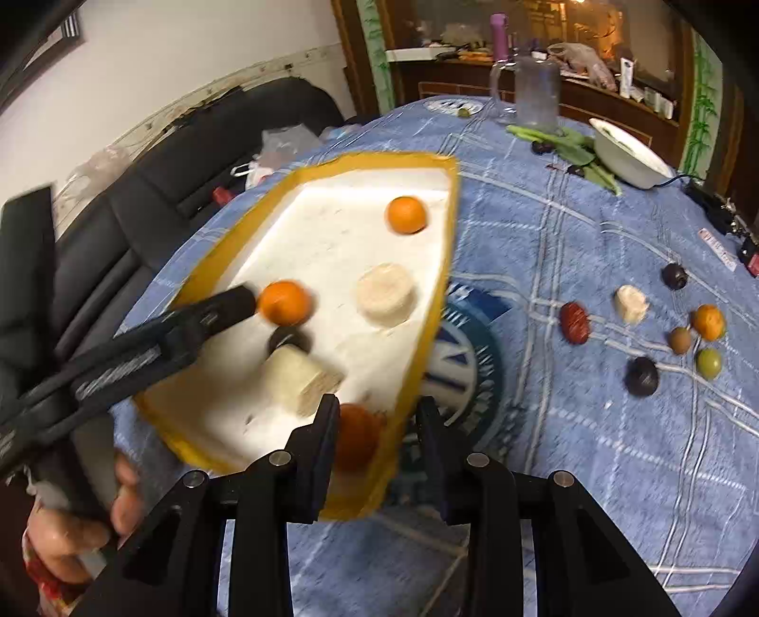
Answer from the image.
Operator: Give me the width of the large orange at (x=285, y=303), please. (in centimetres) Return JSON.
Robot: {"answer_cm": 3.5}
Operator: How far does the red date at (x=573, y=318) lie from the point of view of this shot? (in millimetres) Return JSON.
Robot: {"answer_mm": 155}
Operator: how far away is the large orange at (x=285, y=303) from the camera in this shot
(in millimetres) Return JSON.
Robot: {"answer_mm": 186}
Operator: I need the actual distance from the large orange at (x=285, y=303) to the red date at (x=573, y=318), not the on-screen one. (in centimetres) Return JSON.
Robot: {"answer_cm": 18.8}
